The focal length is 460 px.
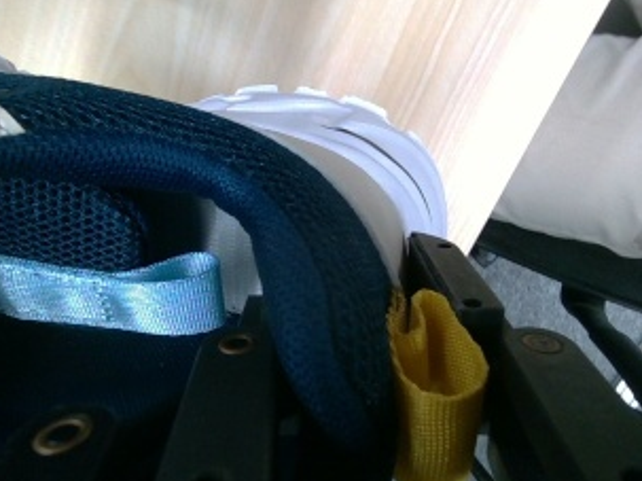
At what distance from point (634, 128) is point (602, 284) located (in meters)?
0.199

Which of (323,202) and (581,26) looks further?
(581,26)

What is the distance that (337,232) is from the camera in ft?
0.257

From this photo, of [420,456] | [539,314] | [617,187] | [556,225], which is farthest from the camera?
[539,314]

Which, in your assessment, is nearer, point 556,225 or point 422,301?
point 422,301

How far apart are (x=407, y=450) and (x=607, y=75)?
0.432m

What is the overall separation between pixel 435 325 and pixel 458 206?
9.68 inches

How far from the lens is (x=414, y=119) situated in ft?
0.973

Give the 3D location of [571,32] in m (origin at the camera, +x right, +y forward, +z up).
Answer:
(0.155, 0.284, 0.129)

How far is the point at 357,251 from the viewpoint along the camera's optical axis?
0.257ft

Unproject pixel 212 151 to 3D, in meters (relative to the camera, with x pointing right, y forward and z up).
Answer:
(-0.018, 0.078, 0.015)

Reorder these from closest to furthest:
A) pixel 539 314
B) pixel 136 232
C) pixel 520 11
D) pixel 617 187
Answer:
pixel 136 232 → pixel 520 11 → pixel 617 187 → pixel 539 314

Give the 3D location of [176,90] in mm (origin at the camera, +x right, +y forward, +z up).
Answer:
(-90, 287, 94)

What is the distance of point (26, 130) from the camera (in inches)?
2.97

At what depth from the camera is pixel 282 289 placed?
0.073 meters

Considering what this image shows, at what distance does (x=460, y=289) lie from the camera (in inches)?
3.31

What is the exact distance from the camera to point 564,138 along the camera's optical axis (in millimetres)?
393

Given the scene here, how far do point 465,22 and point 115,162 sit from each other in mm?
266

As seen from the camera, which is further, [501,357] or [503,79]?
[503,79]

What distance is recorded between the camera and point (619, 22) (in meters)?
0.467

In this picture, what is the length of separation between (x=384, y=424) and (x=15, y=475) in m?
0.048

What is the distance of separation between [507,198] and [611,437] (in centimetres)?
41.7

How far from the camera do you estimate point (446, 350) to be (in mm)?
77
